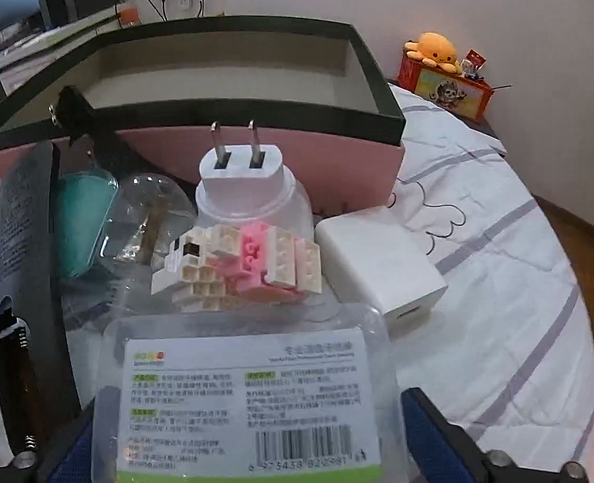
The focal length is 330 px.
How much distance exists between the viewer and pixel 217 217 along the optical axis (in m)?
0.115

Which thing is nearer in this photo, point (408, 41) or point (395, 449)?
point (395, 449)

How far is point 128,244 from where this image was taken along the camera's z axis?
12.3 cm

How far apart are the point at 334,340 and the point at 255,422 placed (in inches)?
1.22

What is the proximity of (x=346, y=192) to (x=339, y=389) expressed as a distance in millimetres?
103

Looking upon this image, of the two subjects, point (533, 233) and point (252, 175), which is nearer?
point (252, 175)

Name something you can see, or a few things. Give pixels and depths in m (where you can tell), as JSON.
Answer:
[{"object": "white plug", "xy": [237, 176], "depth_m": 0.109}, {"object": "white charger block", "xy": [379, 268], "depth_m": 0.125}, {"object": "clear labelled plastic case", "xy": [245, 413]}]

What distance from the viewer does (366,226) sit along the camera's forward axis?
14.0 cm

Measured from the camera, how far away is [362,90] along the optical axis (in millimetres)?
214

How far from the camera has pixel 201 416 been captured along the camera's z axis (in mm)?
72

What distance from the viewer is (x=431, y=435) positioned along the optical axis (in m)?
0.075

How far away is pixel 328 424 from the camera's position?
7.2 centimetres

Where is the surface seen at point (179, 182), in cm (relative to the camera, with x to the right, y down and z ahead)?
(-5.7, -3.0, 15.2)

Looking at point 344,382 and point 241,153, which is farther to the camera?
point 241,153

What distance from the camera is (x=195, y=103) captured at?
0.129 metres

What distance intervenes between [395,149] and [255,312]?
0.316ft

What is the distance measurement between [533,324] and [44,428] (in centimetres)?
22.4

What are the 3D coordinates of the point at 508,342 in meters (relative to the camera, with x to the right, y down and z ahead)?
(0.105, 0.043, 0.129)
